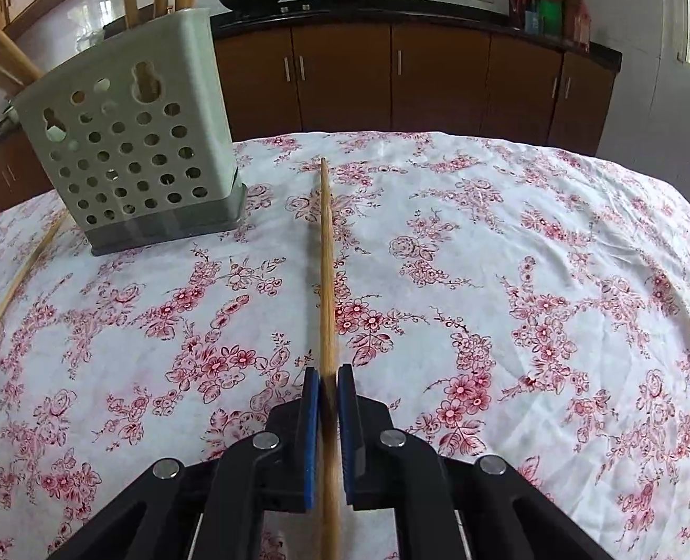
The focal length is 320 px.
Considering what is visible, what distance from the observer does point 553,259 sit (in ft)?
0.603

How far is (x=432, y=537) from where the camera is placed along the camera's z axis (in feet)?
0.148

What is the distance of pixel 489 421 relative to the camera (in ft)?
0.381

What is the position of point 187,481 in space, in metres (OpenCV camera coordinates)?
(-0.038, 0.049, 0.061)

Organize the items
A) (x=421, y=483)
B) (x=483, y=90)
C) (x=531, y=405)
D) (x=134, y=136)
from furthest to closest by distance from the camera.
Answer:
(x=483, y=90) → (x=134, y=136) → (x=531, y=405) → (x=421, y=483)

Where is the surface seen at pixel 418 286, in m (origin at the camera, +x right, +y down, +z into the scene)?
(0.039, 0.003, 0.169)

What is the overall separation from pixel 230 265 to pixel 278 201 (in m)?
0.069

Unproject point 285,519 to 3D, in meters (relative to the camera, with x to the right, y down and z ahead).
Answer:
(-0.021, 0.087, 0.093)

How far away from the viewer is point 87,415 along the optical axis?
11.4 cm

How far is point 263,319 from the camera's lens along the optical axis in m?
0.156

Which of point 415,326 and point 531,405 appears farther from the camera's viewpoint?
point 415,326

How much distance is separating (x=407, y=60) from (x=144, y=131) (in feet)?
4.203

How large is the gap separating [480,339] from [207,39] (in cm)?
22.2

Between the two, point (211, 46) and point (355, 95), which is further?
point (355, 95)

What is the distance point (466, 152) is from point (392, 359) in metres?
0.239

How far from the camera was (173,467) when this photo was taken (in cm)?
6.1

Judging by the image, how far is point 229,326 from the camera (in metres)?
0.152

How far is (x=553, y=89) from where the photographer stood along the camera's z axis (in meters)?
1.083

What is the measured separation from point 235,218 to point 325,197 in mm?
63

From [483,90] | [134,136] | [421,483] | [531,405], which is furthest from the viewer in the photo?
[483,90]

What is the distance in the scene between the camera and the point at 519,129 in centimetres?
126.7

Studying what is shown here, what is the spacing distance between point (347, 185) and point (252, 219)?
3.02 inches
